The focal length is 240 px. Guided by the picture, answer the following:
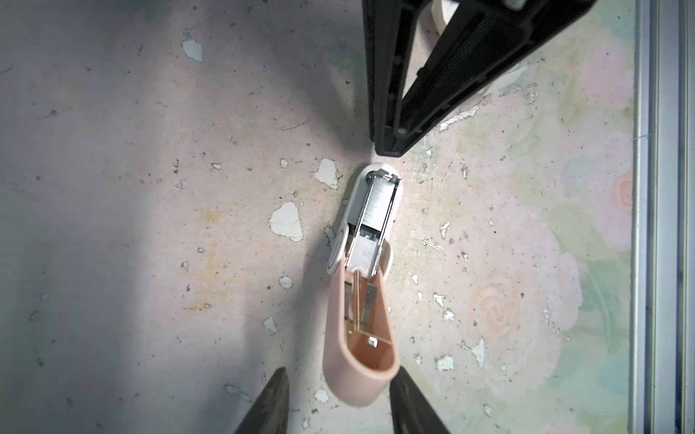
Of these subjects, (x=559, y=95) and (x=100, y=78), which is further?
(x=559, y=95)

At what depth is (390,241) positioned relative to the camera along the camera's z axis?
148 millimetres

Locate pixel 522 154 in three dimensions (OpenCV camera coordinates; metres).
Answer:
(0.124, -0.052, 0.164)

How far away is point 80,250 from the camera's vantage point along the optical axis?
12.2 cm

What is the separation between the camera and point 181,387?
0.127m

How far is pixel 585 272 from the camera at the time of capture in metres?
0.170

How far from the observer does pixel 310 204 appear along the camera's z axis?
14.0 cm

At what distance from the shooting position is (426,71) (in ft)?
0.349

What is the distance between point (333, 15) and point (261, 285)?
154 mm

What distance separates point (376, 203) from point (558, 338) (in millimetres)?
157

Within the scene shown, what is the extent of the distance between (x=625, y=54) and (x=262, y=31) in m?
0.259

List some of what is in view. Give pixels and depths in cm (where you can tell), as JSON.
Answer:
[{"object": "staples", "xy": [377, 205], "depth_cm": 13.0}, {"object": "pink lid", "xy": [361, 339]}, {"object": "floral table", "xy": [151, 225], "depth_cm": 12.7}]

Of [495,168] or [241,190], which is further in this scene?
[495,168]

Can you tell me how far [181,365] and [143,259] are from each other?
0.055 m

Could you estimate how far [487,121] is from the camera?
16.1 centimetres

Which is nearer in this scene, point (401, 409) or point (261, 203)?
point (401, 409)

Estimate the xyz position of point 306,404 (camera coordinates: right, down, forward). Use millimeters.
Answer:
(-18, 88, 137)

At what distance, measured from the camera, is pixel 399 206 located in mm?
149
